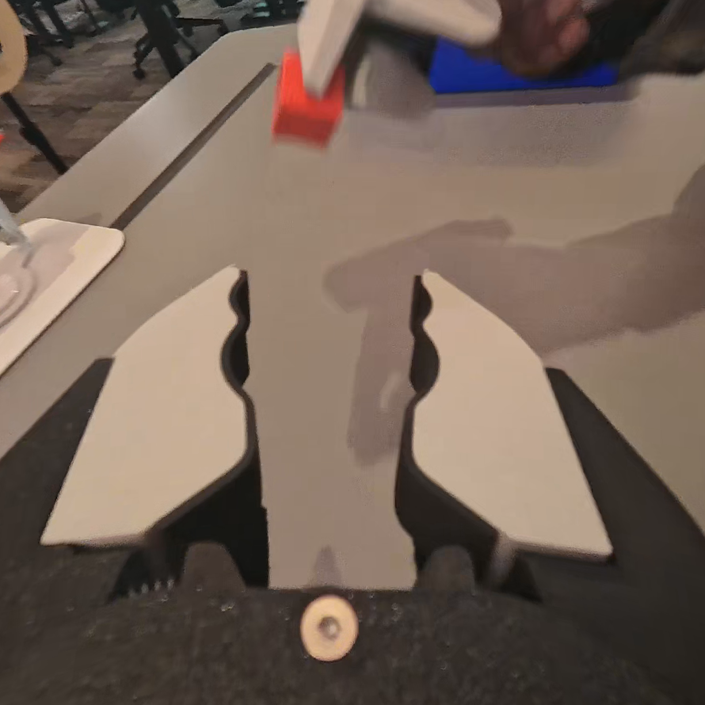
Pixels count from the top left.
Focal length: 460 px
Measured from the camera, the point at 527,589 is 0.064 metres away.
The point at 597,49 and the point at 449,364 differ in depth, and the closer of them is the point at 449,364.
The z-distance from the camera to the point at 522,25 is 0.178 metres.
Of the point at 545,241 and the point at 110,45, nearest the camera position is the point at 545,241.
Measured from the camera, the point at 159,514 is 0.065 metres away.
